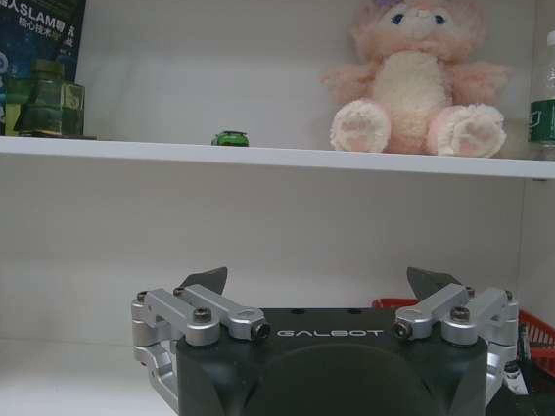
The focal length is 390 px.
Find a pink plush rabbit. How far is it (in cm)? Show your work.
Location: (415, 100)
Edge pixels: (345, 65), (508, 72)
Apparent size = sqrt((508 - 345)^2 + (72 - 65)^2) = 163 px
Actual size: about 21.4 cm
Distance = focal length * actual size / apparent size = 390 * 21.4 / 163 = 51.2 cm
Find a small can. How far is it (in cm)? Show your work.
Location: (228, 137)
Edge pixels: (213, 138), (247, 138)
Apparent size = 247 - 213 = 34 px
Actual size: about 4.2 cm
Distance = focal length * actual size / apparent size = 390 * 4.2 / 34 = 48.2 cm
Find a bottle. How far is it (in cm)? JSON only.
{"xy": [56, 113], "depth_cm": 53.2}
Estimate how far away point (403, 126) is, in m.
0.497
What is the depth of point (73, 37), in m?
0.638
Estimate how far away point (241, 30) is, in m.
0.645
